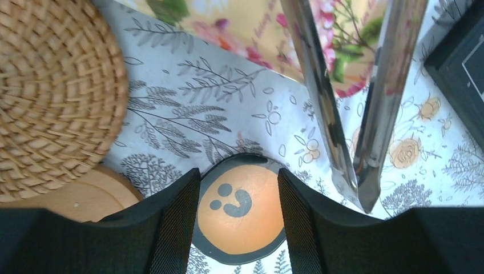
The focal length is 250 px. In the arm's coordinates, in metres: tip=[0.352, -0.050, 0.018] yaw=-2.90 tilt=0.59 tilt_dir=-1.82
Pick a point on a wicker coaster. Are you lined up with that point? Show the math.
Wicker coaster: at (64, 79)
Spot straight below the gripper: (236, 165)
Gap right in the picture: about -0.081 m
Gap up in the picture: about 0.057 m
Picture right, in the arm's axes = (cos(yaw), sin(yaw)) = (cos(-2.90), sin(-2.90)) = (-0.971, -0.239)
Picture up, in the arm's axes = (-sin(yaw), cos(yaw)) = (0.239, -0.971)
Move = gap right * picture right + gap up * picture up = -0.081 * (-0.971, -0.239) + 0.057 * (0.239, -0.971) = (0.092, -0.036) m
Goal = tip + move = (0.352, -0.050) + (0.092, -0.036) = (0.444, -0.086) m
Length of the move = sqrt(0.092^2 + (-0.036)^2) = 0.099 m
Lined up (within 0.02 m)? 0.099 >= 0.02, so no
